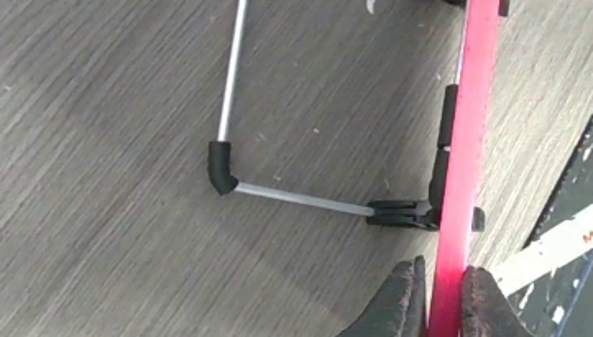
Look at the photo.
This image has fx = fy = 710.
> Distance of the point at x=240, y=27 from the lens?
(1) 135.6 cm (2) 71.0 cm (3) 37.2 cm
3
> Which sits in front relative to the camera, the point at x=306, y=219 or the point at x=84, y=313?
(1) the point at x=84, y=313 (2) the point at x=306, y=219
1
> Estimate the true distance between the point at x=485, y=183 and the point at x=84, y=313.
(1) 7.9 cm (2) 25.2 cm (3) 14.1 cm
2
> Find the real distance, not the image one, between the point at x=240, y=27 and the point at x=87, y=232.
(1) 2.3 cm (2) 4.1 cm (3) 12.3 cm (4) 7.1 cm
3
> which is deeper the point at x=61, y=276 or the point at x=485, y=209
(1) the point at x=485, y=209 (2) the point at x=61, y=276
1
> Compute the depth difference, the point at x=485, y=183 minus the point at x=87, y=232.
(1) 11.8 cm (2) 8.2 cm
1
